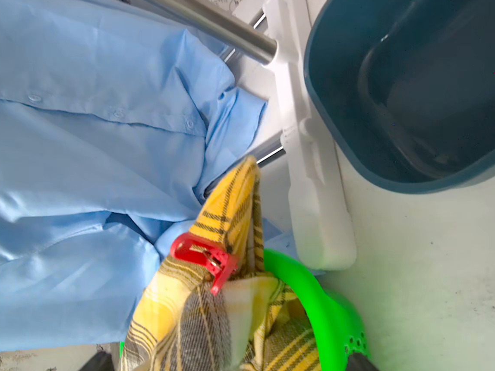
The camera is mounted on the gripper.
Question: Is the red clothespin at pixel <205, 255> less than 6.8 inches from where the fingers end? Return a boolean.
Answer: True

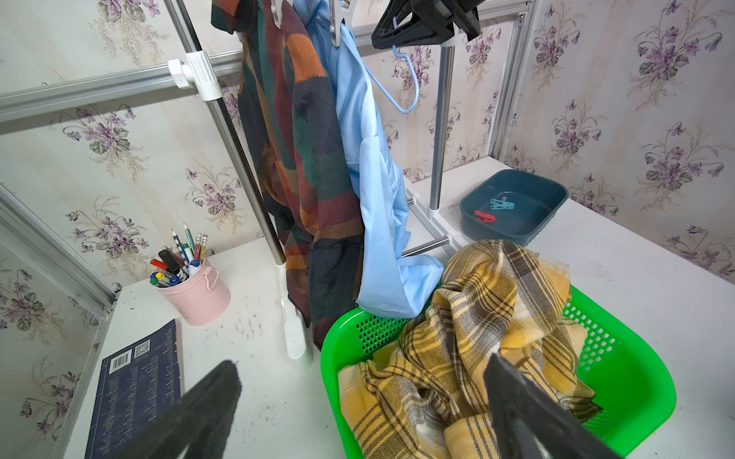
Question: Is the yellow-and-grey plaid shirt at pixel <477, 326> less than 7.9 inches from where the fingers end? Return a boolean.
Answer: False

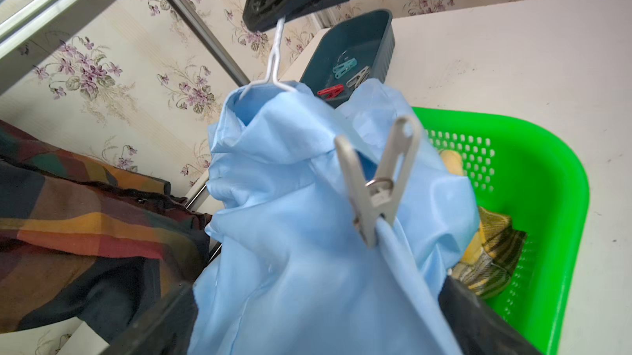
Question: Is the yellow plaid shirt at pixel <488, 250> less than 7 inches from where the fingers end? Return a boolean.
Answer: False

